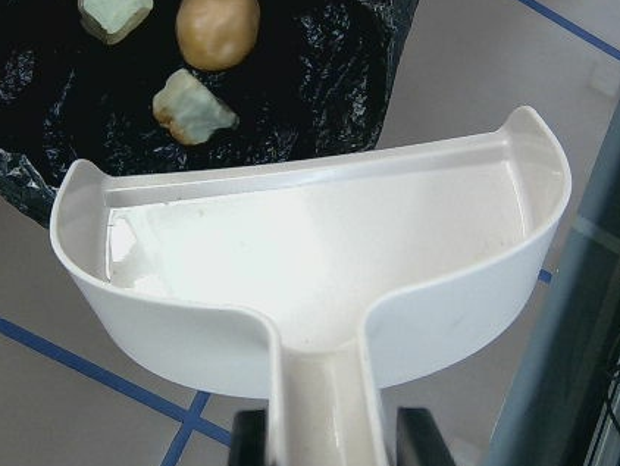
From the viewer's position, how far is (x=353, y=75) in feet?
1.600

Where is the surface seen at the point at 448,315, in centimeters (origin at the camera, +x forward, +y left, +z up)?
(19.7, -3.9, -2.3)

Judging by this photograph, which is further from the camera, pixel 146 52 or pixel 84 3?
pixel 146 52

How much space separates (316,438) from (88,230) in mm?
122

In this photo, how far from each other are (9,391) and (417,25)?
455 mm

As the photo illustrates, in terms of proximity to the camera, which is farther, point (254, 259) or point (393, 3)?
point (393, 3)

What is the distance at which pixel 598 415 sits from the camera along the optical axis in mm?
1408

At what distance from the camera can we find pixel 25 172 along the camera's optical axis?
1.284 ft

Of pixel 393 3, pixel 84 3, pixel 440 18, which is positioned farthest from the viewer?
pixel 440 18

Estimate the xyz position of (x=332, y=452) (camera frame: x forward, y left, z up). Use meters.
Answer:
(0.155, -0.005, -0.049)

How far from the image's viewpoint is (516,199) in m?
0.261

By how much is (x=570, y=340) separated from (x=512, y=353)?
0.923 m

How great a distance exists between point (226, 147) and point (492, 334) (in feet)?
1.217

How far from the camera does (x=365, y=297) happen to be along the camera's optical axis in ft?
0.774

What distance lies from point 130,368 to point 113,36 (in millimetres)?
253

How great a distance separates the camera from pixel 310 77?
1.849ft

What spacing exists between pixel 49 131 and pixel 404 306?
393 millimetres

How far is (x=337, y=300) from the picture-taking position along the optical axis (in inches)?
9.28

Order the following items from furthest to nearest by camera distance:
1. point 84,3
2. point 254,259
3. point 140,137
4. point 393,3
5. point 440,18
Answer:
point 440,18 > point 140,137 > point 84,3 > point 393,3 > point 254,259

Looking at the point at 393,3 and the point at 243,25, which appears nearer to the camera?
the point at 393,3

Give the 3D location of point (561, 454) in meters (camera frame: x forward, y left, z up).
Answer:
(1.379, -0.493, -0.434)

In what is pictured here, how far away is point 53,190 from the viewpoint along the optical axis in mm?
400

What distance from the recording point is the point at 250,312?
0.576 ft
